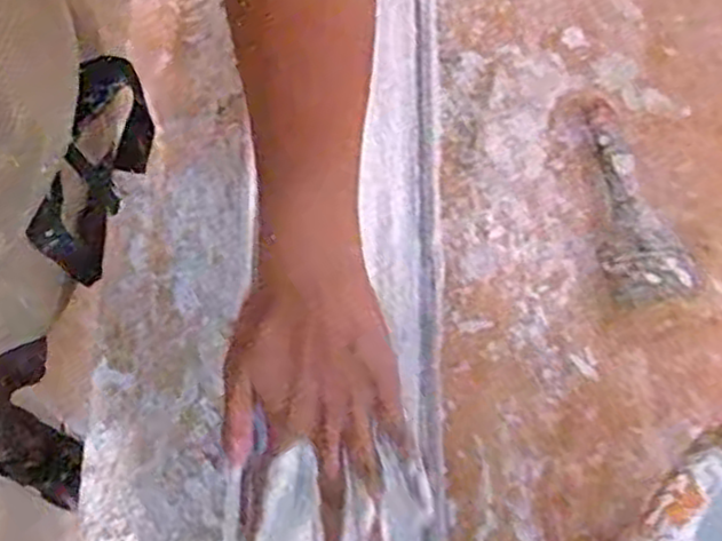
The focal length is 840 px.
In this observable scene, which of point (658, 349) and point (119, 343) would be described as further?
point (658, 349)

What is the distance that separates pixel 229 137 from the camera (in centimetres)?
62.7

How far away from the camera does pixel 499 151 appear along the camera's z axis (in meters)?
0.67

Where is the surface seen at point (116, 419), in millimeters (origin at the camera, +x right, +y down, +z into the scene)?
(-164, 101, 552)

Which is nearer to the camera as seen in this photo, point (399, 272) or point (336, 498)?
point (336, 498)

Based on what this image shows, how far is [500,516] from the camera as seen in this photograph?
607 mm

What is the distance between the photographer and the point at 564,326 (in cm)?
64.8

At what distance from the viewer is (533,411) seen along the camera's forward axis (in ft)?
2.07

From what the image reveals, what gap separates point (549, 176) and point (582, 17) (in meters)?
0.14

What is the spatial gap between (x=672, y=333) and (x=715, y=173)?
0.14 metres

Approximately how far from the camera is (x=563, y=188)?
0.68m

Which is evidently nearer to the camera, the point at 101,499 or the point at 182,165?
the point at 101,499

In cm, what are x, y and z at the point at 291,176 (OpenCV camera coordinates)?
(-3.7, -4.9, 43.8)

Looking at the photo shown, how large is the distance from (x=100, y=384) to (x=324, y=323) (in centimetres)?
17.5

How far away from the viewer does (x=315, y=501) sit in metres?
0.50

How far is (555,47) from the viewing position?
0.70 metres

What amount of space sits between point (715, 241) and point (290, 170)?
0.39 m

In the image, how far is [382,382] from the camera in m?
0.50

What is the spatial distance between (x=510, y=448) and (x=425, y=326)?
0.367 ft

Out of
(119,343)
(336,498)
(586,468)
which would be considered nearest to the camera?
(336,498)

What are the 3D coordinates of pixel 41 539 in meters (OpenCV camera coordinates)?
(-0.502, 0.427, 1.285)

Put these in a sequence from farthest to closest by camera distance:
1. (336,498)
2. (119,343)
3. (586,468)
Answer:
1. (586,468)
2. (119,343)
3. (336,498)

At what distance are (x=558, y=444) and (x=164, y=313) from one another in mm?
282
